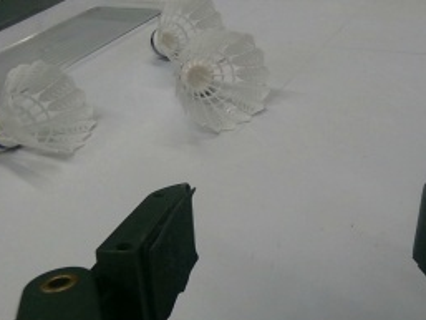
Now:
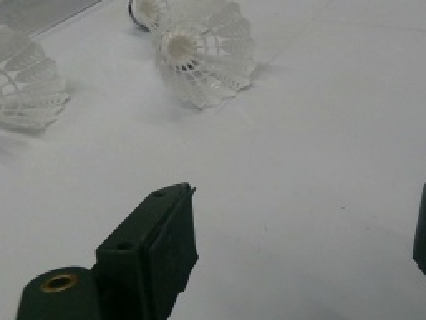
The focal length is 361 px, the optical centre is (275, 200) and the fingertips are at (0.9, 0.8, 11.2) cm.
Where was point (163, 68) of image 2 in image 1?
[182, 96]
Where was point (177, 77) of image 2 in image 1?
[195, 103]
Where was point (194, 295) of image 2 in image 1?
[202, 306]
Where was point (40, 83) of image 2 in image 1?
[70, 112]
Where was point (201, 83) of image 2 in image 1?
[218, 109]
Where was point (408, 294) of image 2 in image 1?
[413, 307]
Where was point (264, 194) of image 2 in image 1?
[274, 212]
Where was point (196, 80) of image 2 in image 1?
[213, 106]
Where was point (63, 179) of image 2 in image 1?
[89, 200]
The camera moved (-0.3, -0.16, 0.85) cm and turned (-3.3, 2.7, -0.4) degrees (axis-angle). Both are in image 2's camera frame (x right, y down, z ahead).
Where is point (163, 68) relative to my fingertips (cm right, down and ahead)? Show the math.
Same point in image 1: (182, 96)
Lens distortion: small
Without the rotation = (182, 96) rotated by (3.3, -2.7, 0.4) degrees = (163, 71)
Disparity in y = 71 - 68 = 3 px, too small to triangulate
Estimated depth: about 20.9 cm
Right of the camera = (x - centre x) * depth / focal length = (163 - 275) * 20.9 / 361 = -6.5 cm
Down from the camera = (y - centre y) * depth / focal length = (68 - 200) * 20.9 / 361 = -7.6 cm
From the fingertips = (right, down, depth) - fingertips = (-6.5, -7.6, 20.9) - (0.9, 0.8, 11.2) = (-7.4, -8.4, 9.7) cm
Between the fingers? no
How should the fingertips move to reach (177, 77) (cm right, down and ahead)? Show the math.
Same point in image 1: (195, 103)
Lens distortion: small
Without the rotation = (195, 103) rotated by (3.3, -2.7, 0.4) degrees = (176, 78)
Disparity in x = 176 - 177 = -1 px, too small to triangulate
Estimated depth: about 21.6 cm
Right of the camera = (x - centre x) * depth / focal length = (177 - 275) * 21.6 / 361 = -5.9 cm
Down from the camera = (y - centre y) * depth / focal length = (77 - 200) * 21.6 / 361 = -7.4 cm
From the fingertips = (right, down, depth) - fingertips = (-5.9, -7.4, 21.6) - (0.9, 0.8, 11.2) = (-6.8, -8.2, 10.4) cm
Between the fingers? no
